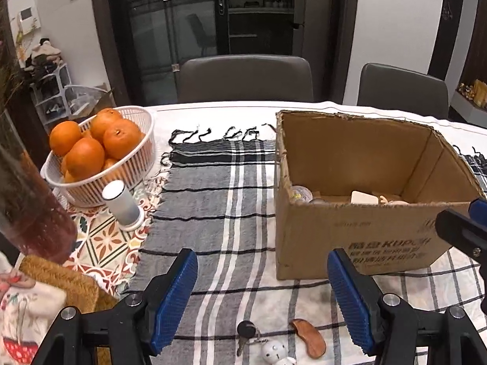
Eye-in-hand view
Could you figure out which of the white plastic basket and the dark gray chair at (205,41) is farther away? the dark gray chair
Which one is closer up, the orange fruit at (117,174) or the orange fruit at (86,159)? the orange fruit at (86,159)
